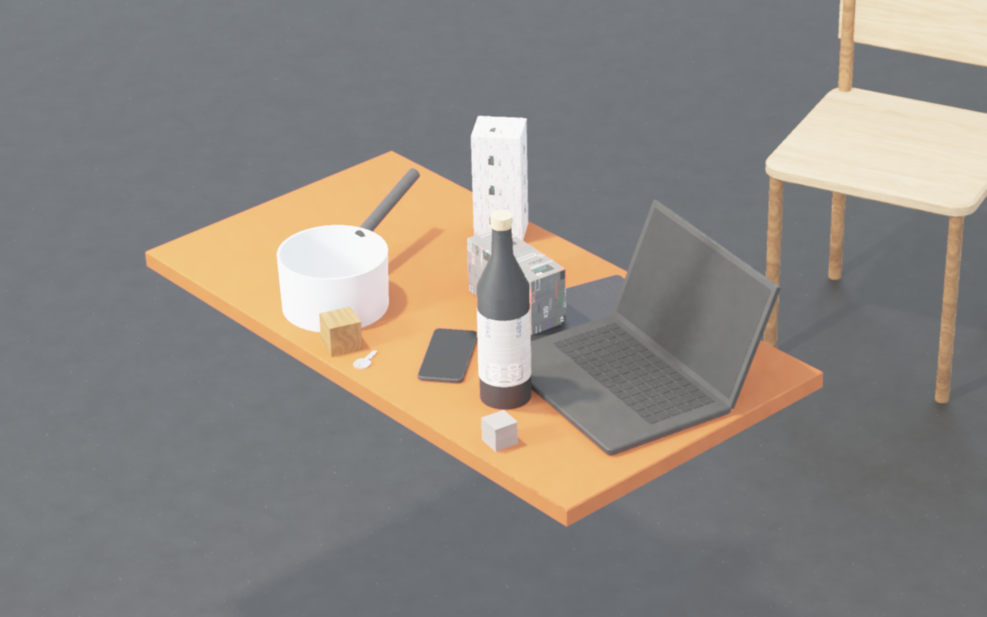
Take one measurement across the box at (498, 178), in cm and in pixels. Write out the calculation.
True span ≈ 8.7 cm
Opposite edges: (472, 179), (526, 178)
Apparent span = √((526 − 472)² + (179 − 178)²) = 54 px
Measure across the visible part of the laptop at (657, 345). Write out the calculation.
True span ≈ 34.5 cm
Opposite edges: (582, 433), (735, 255)
Apparent span = √((735 − 582)² + (433 − 255)²) = 235 px
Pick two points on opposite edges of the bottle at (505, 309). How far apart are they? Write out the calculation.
True span ≈ 7.4 cm
Opposite edges: (477, 310), (529, 309)
Apparent span = √((529 − 477)² + (310 − 309)²) = 52 px
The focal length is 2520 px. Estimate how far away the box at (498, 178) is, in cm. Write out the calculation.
Distance from the camera = focal length × true span / apparent span = 2520 × 8.7 / 54 = 406.0 cm
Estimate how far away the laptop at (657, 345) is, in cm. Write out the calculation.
Distance from the camera = focal length × true span / apparent span = 2520 × 34.5 / 235 = 370.0 cm
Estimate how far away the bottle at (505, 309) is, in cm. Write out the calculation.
Distance from the camera = focal length × true span / apparent span = 2520 × 7.4 / 52 = 358.6 cm
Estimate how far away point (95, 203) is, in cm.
599.2
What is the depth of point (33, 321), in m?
5.52
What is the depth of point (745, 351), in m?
3.62
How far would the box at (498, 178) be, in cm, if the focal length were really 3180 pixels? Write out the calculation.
Distance from the camera = focal length × true span / apparent span = 3180 × 8.7 / 54 = 512.3 cm
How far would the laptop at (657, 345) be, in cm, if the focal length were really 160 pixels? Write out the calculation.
Distance from the camera = focal length × true span / apparent span = 160 × 34.5 / 235 = 23.5 cm
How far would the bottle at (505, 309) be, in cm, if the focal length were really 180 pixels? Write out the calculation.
Distance from the camera = focal length × true span / apparent span = 180 × 7.4 / 52 = 25.6 cm
